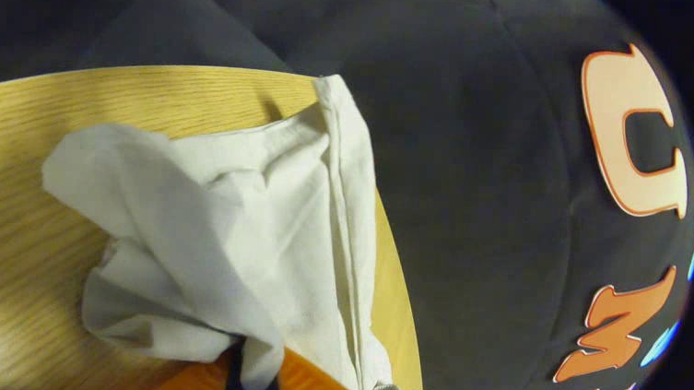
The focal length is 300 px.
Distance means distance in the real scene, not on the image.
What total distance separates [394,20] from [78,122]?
0.46m

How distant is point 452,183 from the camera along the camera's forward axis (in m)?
0.50

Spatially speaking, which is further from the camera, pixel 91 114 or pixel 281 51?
pixel 281 51

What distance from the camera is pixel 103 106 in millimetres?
99

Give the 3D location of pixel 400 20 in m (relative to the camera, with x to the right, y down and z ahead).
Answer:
(0.111, -0.311, 0.394)

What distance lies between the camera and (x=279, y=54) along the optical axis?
1.407 ft

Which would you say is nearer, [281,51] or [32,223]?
[32,223]

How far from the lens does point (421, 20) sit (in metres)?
0.39

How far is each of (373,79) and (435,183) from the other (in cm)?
22.0

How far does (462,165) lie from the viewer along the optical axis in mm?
478

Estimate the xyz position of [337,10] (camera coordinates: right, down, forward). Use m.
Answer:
(0.014, -0.324, 0.379)

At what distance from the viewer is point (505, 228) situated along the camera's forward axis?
1.582 ft

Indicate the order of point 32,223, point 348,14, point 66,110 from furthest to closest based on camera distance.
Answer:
point 348,14 > point 66,110 > point 32,223

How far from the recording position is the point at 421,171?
0.51 meters

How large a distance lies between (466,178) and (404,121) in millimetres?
150

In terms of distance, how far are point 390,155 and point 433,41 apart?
9.37 inches

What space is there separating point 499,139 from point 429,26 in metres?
0.22

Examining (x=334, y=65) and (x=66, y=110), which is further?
(x=334, y=65)

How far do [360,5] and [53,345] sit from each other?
1.735 ft

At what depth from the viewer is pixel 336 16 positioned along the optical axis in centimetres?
38.6

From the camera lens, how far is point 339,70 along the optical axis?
0.47 m

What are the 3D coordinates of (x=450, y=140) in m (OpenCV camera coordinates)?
(0.178, -0.103, 0.469)

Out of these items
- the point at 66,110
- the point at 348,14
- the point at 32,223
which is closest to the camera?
the point at 32,223
